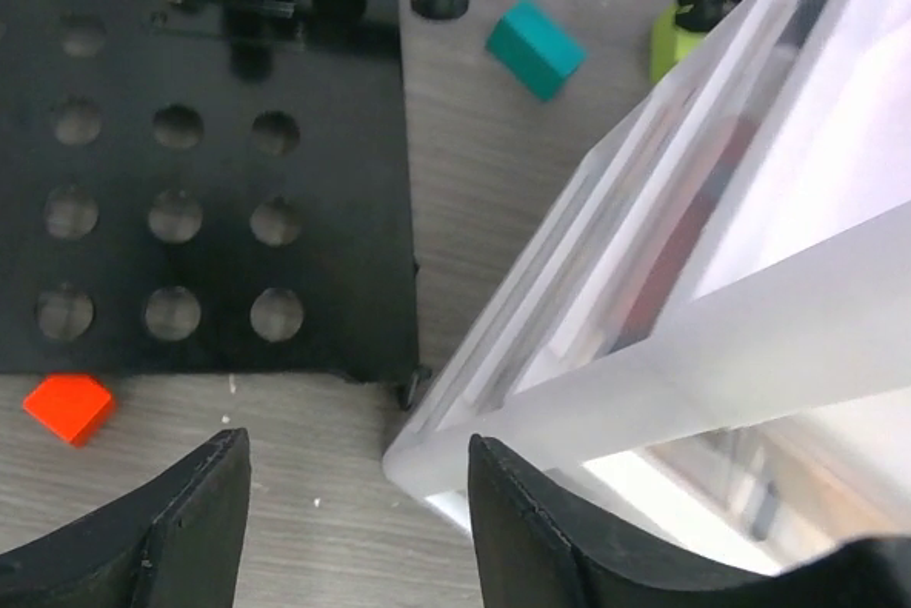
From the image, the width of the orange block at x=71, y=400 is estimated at 0.027 m.
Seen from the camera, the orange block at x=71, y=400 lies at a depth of 0.263 m.
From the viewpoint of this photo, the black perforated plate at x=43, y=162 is 0.284 m away.
